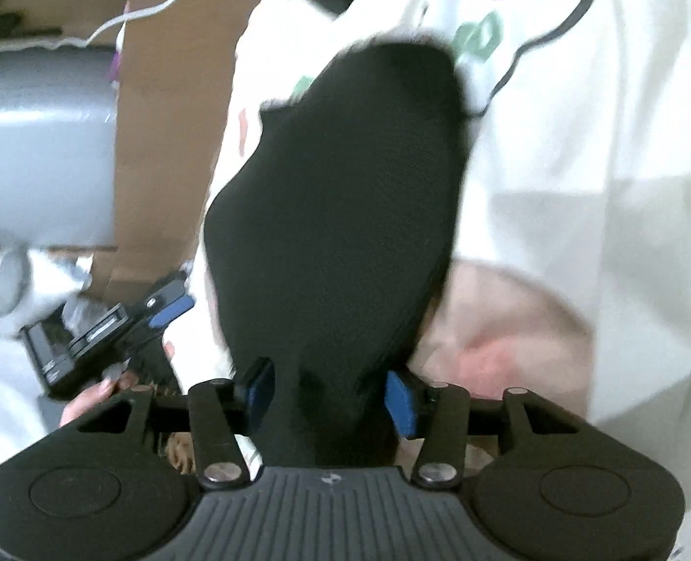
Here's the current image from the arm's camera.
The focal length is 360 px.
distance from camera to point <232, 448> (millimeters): 64
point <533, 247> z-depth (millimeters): 119
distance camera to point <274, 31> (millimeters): 343
